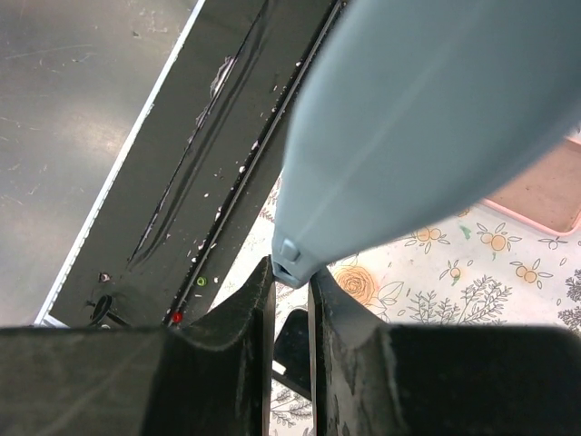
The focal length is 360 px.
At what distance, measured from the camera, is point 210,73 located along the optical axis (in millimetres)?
351

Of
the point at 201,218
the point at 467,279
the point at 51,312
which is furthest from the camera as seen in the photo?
the point at 51,312

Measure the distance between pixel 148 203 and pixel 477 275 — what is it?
12.35 inches

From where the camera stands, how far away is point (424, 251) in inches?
12.12

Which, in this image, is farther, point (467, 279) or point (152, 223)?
point (152, 223)

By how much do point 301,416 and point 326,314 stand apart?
0.915 ft

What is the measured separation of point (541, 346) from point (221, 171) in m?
0.332

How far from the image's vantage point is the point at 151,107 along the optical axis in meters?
0.363

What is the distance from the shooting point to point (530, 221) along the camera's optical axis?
0.288m

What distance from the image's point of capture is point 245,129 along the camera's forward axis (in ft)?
1.129

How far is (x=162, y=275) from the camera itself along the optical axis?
0.351 meters

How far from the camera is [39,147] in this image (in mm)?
386

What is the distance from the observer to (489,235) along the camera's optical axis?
0.298 metres

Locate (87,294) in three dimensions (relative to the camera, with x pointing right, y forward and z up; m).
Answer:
(-0.212, 0.362, -0.075)

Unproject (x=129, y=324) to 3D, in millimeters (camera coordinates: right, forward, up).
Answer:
(-164, 353, -103)

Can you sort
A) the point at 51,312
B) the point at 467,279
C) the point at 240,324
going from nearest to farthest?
the point at 240,324 < the point at 467,279 < the point at 51,312

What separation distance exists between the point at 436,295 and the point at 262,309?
0.253 metres

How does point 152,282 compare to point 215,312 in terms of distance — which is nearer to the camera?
point 215,312

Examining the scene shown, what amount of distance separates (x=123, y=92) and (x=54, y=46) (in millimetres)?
105

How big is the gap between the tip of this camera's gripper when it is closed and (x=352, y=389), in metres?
0.102

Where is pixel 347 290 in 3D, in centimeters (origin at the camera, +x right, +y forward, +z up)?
(4.8, 31.9, -6.1)

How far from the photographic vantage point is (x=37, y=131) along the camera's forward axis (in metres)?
0.387

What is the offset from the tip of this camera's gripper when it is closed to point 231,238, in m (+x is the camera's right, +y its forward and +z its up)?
(-0.059, 0.195, 0.003)

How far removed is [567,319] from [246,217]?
28.6 centimetres

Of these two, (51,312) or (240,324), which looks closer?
(240,324)

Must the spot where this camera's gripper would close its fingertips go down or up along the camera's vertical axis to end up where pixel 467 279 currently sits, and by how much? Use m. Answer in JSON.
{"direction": "down", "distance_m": 0.029}

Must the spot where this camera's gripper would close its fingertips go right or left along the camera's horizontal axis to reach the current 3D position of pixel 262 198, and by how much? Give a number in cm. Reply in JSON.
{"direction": "left", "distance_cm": 2.8}
